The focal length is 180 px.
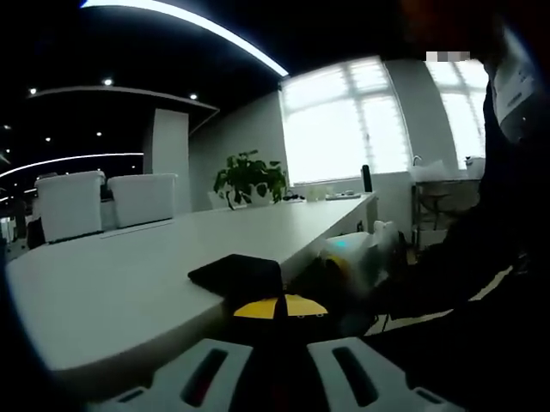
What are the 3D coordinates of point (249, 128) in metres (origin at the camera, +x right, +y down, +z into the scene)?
(-0.561, -1.450, 2.988)

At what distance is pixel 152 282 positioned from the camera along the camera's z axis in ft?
0.356

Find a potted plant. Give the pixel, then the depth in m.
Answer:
(247,178), 0.954 m

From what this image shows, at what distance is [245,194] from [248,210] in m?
0.286

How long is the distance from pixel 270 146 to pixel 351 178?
138.8cm

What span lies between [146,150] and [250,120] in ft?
6.648

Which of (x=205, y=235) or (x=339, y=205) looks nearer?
(x=205, y=235)

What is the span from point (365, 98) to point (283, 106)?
4.308ft

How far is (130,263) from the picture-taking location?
15.4 cm

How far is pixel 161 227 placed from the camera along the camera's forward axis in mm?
477

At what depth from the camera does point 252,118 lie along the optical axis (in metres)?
2.933

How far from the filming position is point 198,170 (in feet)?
12.772

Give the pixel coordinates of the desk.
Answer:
(128, 275)

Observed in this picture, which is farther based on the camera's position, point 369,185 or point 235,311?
point 369,185

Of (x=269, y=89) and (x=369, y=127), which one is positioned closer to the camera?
(x=369, y=127)

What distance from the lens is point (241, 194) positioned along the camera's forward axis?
1.012m

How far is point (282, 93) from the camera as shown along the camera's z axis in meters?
2.593

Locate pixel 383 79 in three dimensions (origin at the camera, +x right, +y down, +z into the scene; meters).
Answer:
(1.430, -1.807, 1.722)

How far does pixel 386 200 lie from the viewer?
1965 mm
